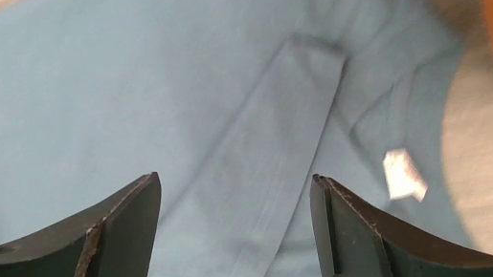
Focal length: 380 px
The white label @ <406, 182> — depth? Looks like 245 millimetres.
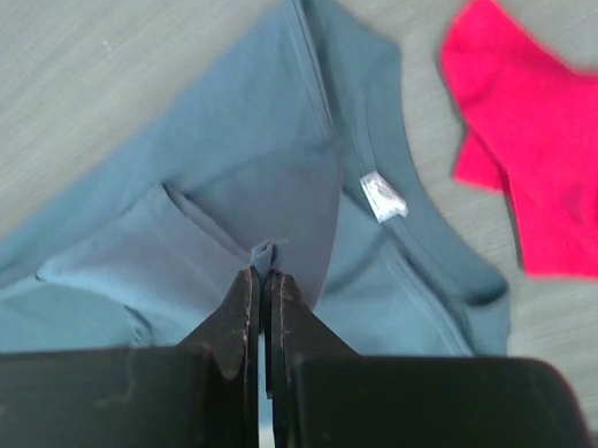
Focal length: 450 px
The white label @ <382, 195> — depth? Looks like 284 millimetres.
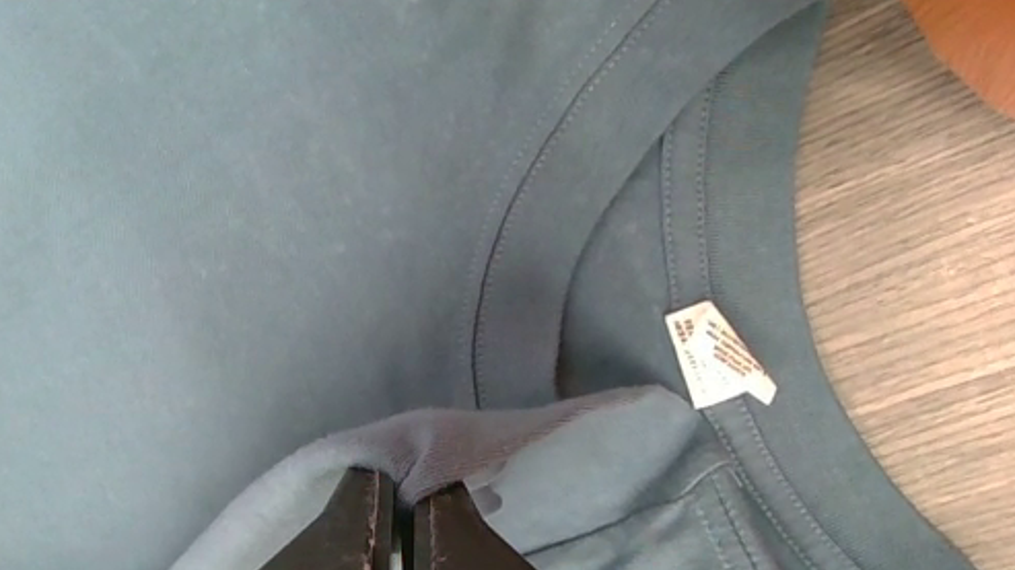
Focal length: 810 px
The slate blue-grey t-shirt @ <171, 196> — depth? Looks like 262 millimetres.
